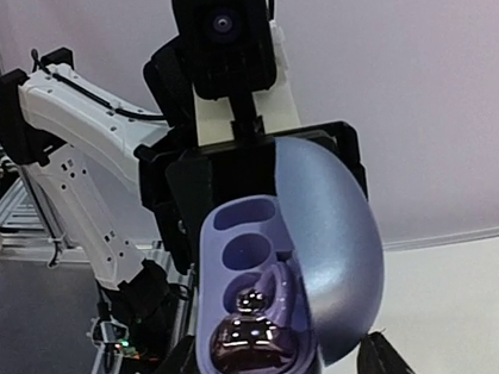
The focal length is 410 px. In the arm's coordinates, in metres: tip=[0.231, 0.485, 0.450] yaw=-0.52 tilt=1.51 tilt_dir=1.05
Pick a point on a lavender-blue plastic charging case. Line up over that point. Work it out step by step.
Lavender-blue plastic charging case: at (318, 229)
Spot straight below the gripper: (281, 353)
Gap right in the image ≈ 0.011 m
Gap up in the image ≈ 0.004 m
Image right, in the arm's axes = (cos(yaw), sin(yaw)) = (cos(-0.52), sin(-0.52)) = (0.868, -0.497)
Image up, in the arm's axes = (-sin(yaw), cos(yaw)) = (0.497, 0.868)
Move = gap right · image right + gap up · image up = 0.011 · (0.868, -0.497) + 0.004 · (0.497, 0.868) = (0.012, -0.002) m
Goal = tip + move = (0.231, 0.485) + (0.012, -0.002) = (0.243, 0.483) m
Length of the move = √(0.012² + (-0.002)²) = 0.012 m
Already lined up (within 0.02 m)? 0.012 < 0.02, so yes
